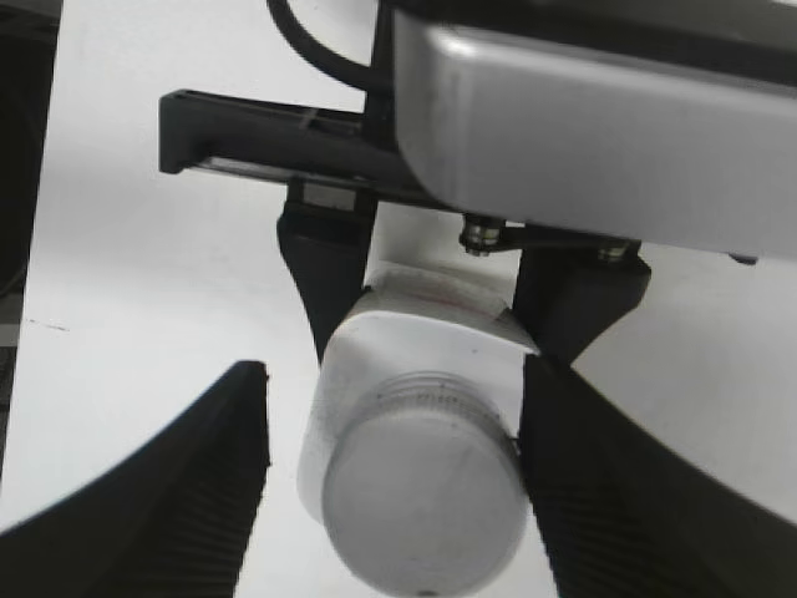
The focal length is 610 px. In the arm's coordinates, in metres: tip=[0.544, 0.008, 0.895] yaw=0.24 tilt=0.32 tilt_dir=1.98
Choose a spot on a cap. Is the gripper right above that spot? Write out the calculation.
Cap: pixel (424, 502)
Going straight down, the gripper lands at: (395, 404)
Offset right in the image ~ 0.006 m
Offset up in the image ~ -0.014 m
Image right, in the arm's axes = (cos(yaw), sin(yaw)) = (cos(0.24), sin(0.24)) = (0.971, 0.238)
Image up, in the arm's axes = (-sin(yaw), cos(yaw)) = (-0.238, 0.971)
Move = offset right * image right + offset up * image up = 0.006 * (0.971, 0.238) + (-0.014) * (-0.238, 0.971) = (0.009, -0.012) m
Target = tip + move = (0.544, 0.008) + (0.009, -0.012) = (0.553, -0.004) m
Distance to move = sqrt(0.009**2 + (-0.012)**2) = 0.015 m
Lined up (within 0.02 m)? 0.015 < 0.02, so yes
